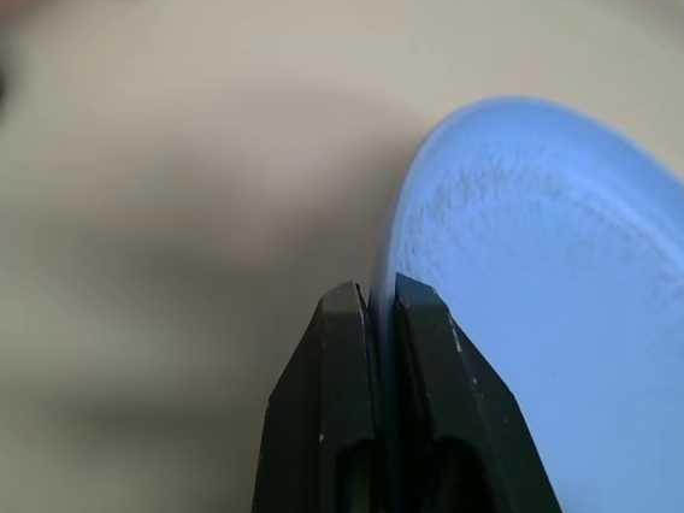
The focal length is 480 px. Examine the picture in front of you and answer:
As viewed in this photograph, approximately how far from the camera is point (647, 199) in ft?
0.635

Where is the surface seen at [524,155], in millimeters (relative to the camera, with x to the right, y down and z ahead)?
(63, -35, 168)

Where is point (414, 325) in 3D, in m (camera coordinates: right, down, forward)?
(0.011, 0.011, 0.075)

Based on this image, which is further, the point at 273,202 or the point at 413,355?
the point at 273,202

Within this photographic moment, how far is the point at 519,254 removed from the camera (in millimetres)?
157

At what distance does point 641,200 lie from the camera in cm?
19.3

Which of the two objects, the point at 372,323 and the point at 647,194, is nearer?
the point at 372,323

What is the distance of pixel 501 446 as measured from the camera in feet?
0.201

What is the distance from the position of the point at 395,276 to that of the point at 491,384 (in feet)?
0.090

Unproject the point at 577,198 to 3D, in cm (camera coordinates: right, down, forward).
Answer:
(8.8, -2.2, 18.1)

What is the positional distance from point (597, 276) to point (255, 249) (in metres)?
0.124

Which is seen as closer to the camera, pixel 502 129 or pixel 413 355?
pixel 413 355

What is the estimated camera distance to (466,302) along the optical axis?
135 mm

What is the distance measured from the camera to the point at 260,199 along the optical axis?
15.8 cm

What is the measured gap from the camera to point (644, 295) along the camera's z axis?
184 millimetres

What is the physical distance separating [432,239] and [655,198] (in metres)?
0.117

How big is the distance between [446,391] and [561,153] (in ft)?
0.464

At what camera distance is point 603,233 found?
0.604ft

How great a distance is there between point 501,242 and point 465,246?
1.8cm

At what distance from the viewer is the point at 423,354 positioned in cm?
7.0
